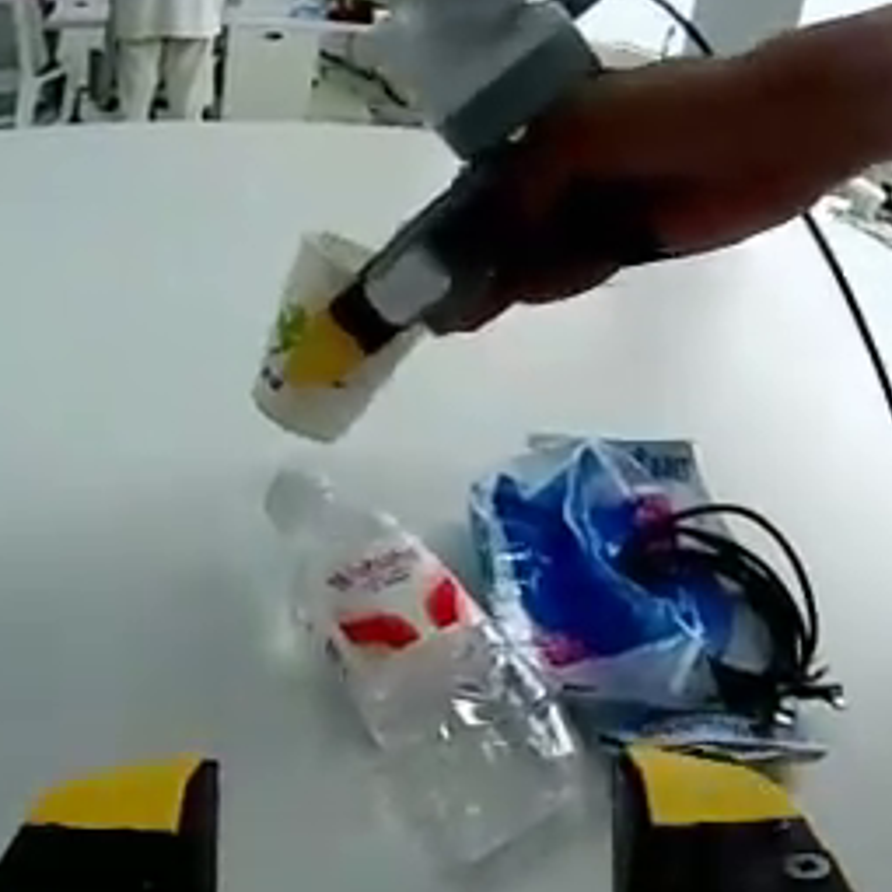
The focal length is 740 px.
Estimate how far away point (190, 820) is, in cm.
8.7
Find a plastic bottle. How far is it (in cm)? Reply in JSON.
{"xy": [459, 715], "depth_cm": 23.9}
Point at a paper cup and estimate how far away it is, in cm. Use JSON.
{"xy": [320, 411], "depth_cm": 30.7}
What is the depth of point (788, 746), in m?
0.261
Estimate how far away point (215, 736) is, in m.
0.252
